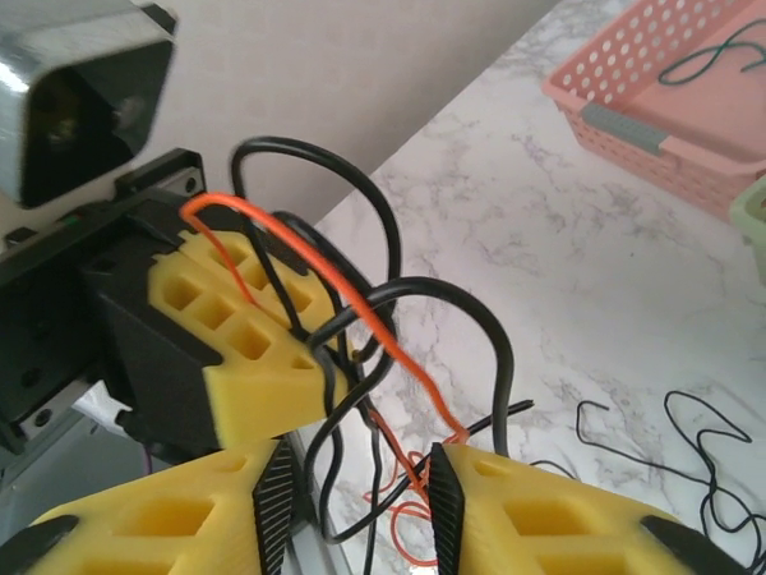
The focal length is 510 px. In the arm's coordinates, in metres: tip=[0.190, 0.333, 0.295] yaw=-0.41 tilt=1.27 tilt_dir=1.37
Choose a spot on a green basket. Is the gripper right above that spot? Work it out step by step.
Green basket: pixel (747, 211)
Going straight down, the gripper lands: below the image
Gap right in the image ≈ 0.134 m
Gap up in the image ≈ 0.184 m
Image right, in the arm's axes = (cos(yaw), sin(yaw)) = (cos(-0.41), sin(-0.41)) = (0.917, -0.399)
Image up, in the arm's axes = (-sin(yaw), cos(yaw)) = (0.399, 0.917)
Move = gap right × image right + gap up × image up = 0.134 × (0.917, -0.399) + 0.184 × (0.399, 0.917) = (0.196, 0.115) m
New position = tip + move = (0.190, 0.333) + (0.196, 0.115) = (0.386, 0.448) m
Distance to move = √(0.196² + 0.115²) = 0.227 m
Lined up (within 0.02 m)? 0.227 ≥ 0.02, so no
